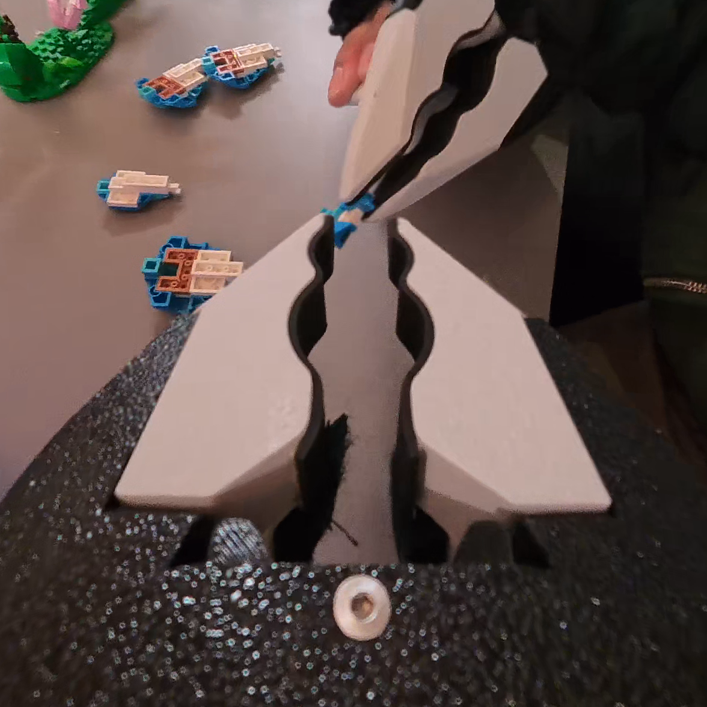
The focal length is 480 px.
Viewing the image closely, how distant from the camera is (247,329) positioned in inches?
3.63

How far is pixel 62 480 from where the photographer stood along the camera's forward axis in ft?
0.229

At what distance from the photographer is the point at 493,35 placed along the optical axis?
0.559 feet

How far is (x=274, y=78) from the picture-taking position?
298 millimetres

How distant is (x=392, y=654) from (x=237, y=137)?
0.954ft

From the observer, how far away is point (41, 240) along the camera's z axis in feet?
0.873

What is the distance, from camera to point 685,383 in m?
0.265

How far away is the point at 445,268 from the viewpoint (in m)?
0.108

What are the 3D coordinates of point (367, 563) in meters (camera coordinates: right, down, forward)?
(0.005, 0.073, 0.194)

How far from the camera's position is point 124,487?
0.227ft

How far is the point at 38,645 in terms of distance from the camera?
5.6 centimetres

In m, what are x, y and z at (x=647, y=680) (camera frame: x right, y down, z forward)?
(0.027, 0.029, 0.051)

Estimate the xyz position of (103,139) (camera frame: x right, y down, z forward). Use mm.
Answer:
(-161, -140, 292)
